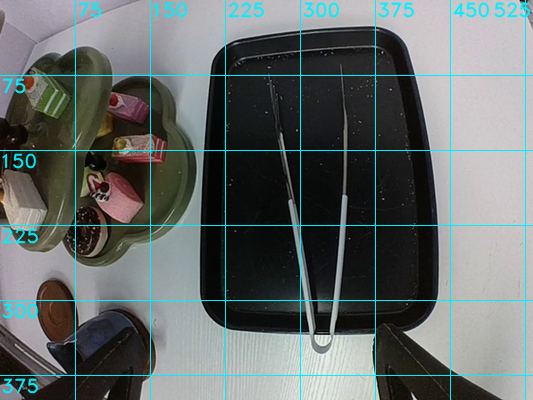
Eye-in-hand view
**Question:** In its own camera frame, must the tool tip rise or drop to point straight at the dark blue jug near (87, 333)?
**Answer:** down

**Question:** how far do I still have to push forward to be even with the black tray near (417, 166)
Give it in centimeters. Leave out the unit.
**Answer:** 19.5

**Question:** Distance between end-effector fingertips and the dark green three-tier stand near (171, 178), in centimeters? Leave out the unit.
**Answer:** 28.0

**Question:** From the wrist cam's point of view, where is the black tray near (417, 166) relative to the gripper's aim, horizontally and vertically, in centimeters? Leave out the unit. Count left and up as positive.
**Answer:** [-16.7, 0.1]

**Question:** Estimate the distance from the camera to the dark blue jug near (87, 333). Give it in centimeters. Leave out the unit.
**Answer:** 26.3

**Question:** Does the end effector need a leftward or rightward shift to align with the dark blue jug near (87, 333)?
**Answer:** left

